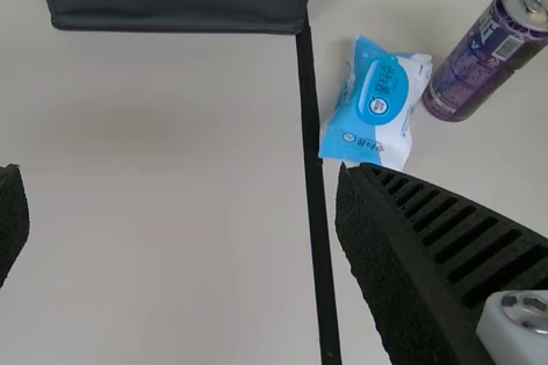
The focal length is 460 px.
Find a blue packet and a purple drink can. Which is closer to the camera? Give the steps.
Blue packet: at (383, 85), depth ≈ 44.4 cm
Purple drink can: at (528, 14), depth ≈ 36.4 cm
Comparison: 36.4 < 44.4
Answer: purple drink can
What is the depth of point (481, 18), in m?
0.396
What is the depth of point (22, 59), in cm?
51.9
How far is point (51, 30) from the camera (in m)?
0.536
